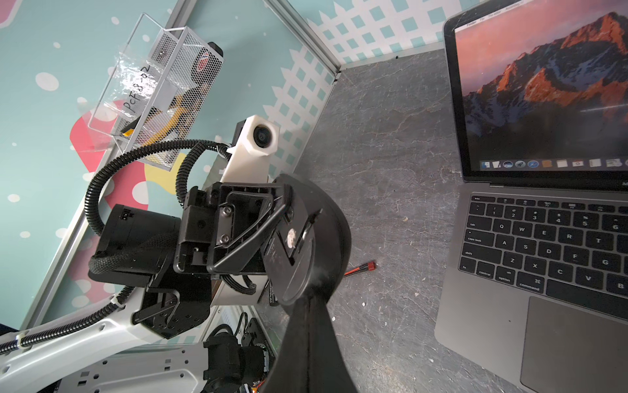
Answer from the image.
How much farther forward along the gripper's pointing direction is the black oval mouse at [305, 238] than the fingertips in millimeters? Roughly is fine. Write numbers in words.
twenty-seven millimetres
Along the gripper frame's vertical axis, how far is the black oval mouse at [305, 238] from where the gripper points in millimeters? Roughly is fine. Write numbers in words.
eighteen millimetres up
